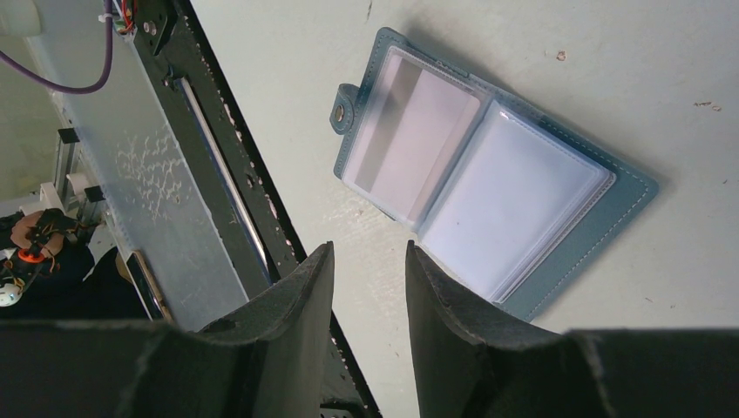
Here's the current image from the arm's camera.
Question: Is point (212,58) less than 20 centimetres out from the lens? (yes/no)
Answer: no

Question: Tell me the distance from the viewpoint to point (483,88). A rough figure will do. Write numbers in words.
Answer: nineteen centimetres

Question: what depth is point (312,200) at
A rough figure will do. Write numbers in words.
Answer: thirty-one centimetres

Question: How far from the camera would you say point (544,91) is? A rough figure will do. Write numbers in words.
Answer: eighteen centimetres

Question: How far are point (544,91) and point (483,88) from each other? A rough figure will do. Write numbers in words.
Answer: three centimetres

Question: please estimate depth for point (705,38)
A rough figure will do. Write numbers in words.
Answer: fourteen centimetres

Question: I'd like the distance from the camera to point (251,277). A rough figure will do. Write numbers in words.
Answer: forty-one centimetres

Question: How far is point (542,221) from where the picture was taken? A rough figure will do. Write numbers in words.
Answer: eighteen centimetres

